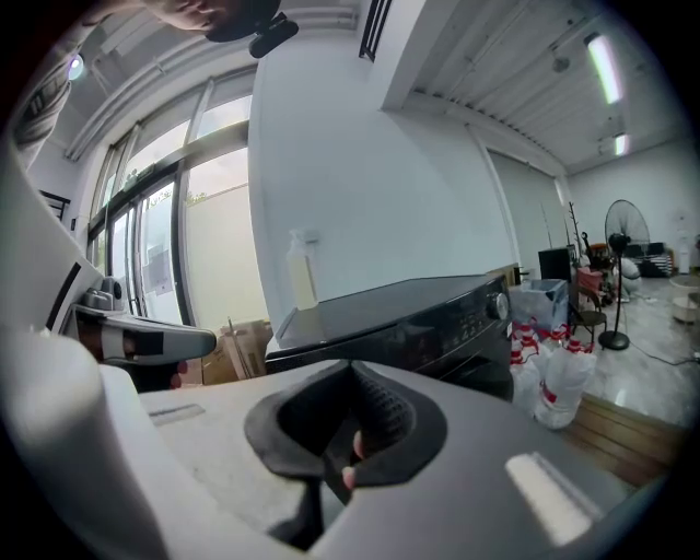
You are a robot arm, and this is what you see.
Point column 427, row 269 — depth in centimetres? Just the number.
Answer: 112.2
Point to the round knob, then give the depth in centimetres.
Answer: column 500, row 306, 30.0 centimetres
Could you estimate how far point column 424, row 200 is from the camera in centimetres? Just the number.
Answer: 111.9
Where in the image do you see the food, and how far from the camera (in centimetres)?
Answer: not visible
